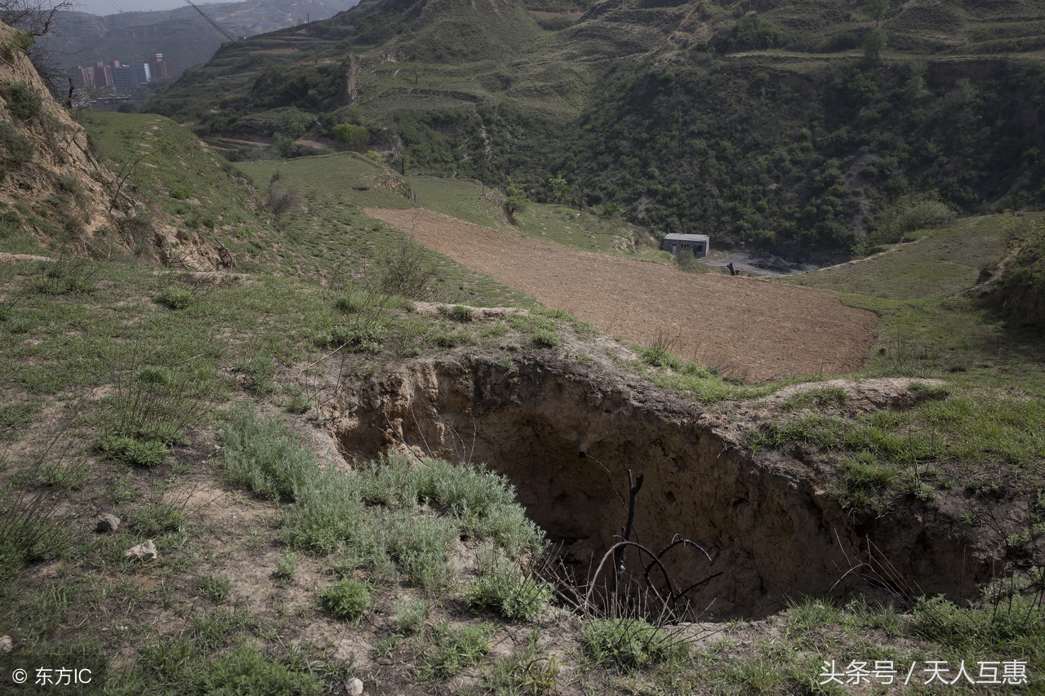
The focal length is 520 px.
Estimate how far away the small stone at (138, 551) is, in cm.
329.1
